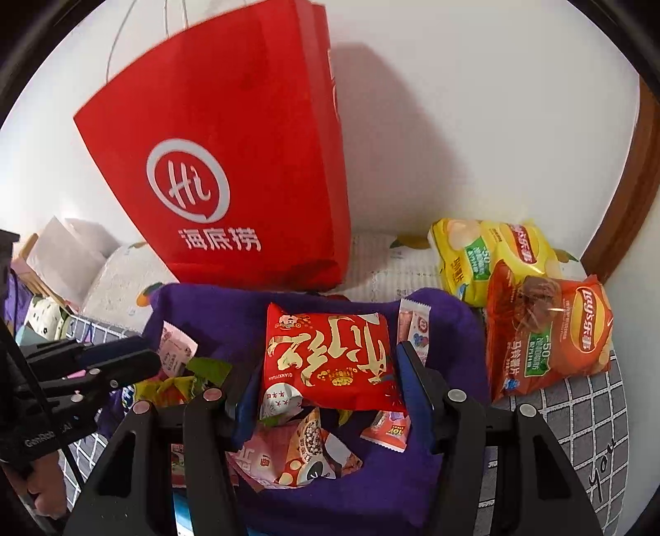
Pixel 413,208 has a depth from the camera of 31 centimetres.
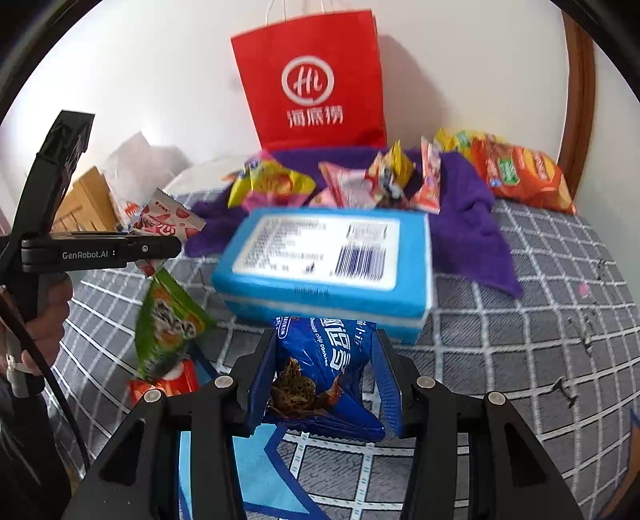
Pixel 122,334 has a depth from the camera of 21 centimetres.
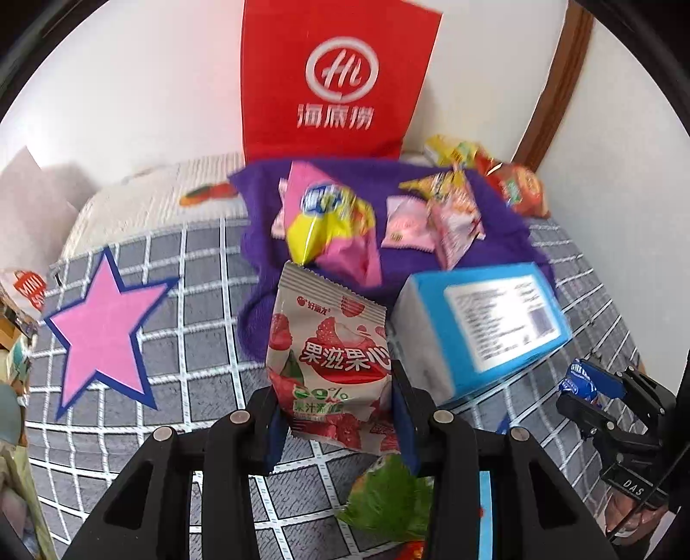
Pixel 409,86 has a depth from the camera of 25 centimetres.
